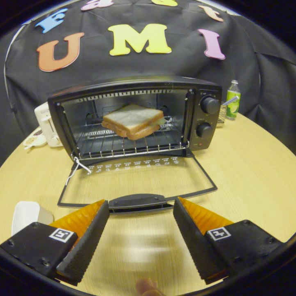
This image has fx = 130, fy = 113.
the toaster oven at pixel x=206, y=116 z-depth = 9 inches.
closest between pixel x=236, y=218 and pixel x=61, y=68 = Pixel x=236, y=218.
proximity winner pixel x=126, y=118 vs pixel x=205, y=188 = Pixel x=205, y=188.
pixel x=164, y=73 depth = 23 inches.
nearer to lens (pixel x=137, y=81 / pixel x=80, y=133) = Pixel x=137, y=81.
